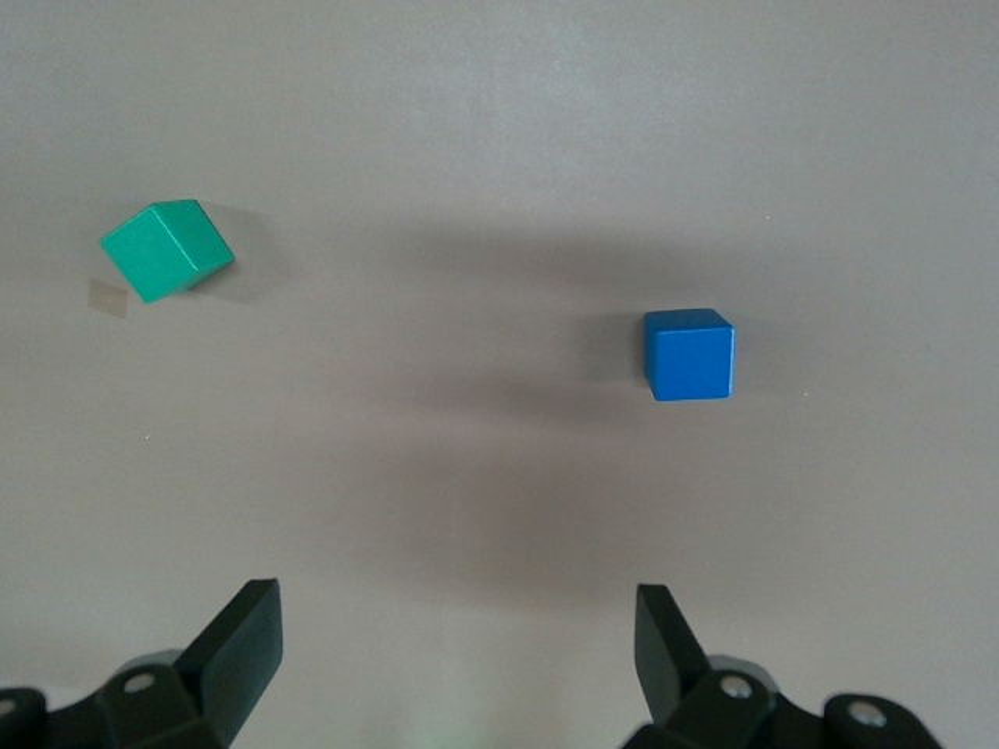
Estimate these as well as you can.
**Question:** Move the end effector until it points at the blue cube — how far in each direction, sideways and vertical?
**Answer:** right 131 millimeters and up 48 millimeters

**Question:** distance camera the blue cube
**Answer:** around 387 millimeters

